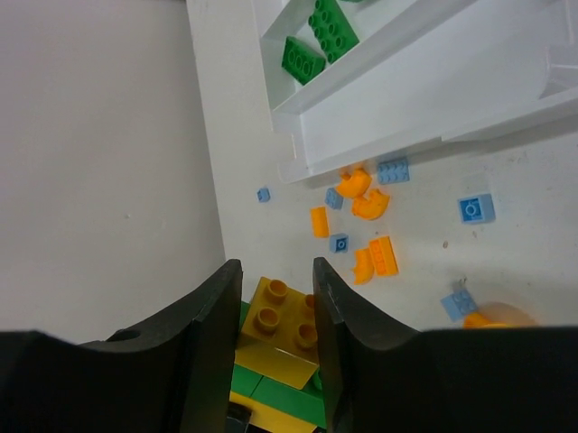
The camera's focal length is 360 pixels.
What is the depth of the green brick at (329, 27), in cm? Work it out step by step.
True size ≈ 3.2 cm
Endpoints: (315, 36), (346, 18)
Size in the image = √((346 - 315)² + (36 - 18)²) = 36 px
Depth = focal length × true size / size in the image = 360 × 3.2 / 36 = 32.0 cm
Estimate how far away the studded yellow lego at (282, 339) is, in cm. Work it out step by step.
True size ≈ 3.4 cm
Endpoints: (268, 376), (300, 293)
Size in the image = √((300 - 268)² + (376 - 293)²) = 89 px
Depth = focal length × true size / size in the image = 360 × 3.4 / 89 = 13.8 cm
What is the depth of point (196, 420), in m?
0.08
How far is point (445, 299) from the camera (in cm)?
23.7
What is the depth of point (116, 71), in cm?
70.8
